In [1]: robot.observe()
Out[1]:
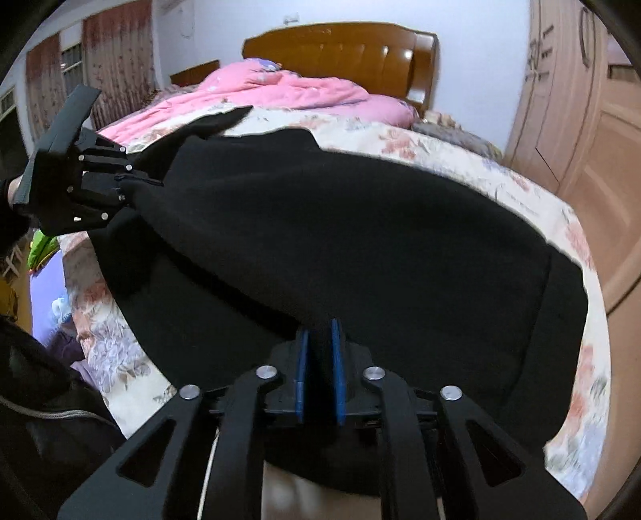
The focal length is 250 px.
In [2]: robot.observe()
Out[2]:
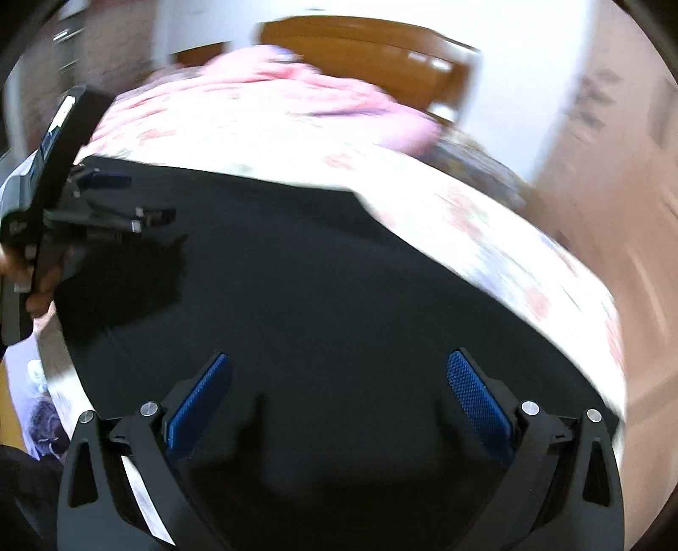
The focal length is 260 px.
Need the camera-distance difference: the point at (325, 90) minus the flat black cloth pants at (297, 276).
80.2 centimetres.

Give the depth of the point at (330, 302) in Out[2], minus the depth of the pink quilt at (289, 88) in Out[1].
-97.7 centimetres.

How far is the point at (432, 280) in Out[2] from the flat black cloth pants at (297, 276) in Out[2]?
10.7 centimetres.

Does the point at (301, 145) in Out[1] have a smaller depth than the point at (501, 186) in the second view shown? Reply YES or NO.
YES.

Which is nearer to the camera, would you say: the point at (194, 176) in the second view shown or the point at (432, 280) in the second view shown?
The point at (432, 280) in the second view shown.

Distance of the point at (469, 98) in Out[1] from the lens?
115.9 centimetres.

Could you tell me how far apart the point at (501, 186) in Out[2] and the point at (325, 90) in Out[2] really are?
99.5 centimetres.

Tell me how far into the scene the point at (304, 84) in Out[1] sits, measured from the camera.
124.6 centimetres.

